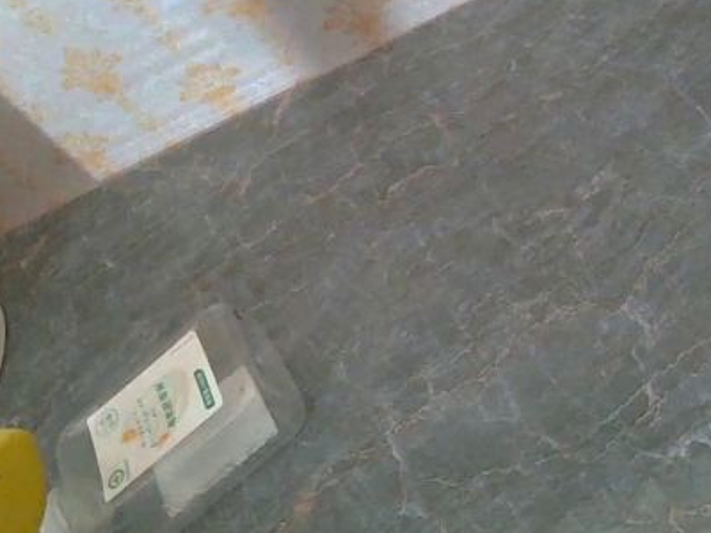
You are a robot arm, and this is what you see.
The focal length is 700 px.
From the fingertips, the distance to the bottle near column 175, row 436 comes to 12.8 inches.
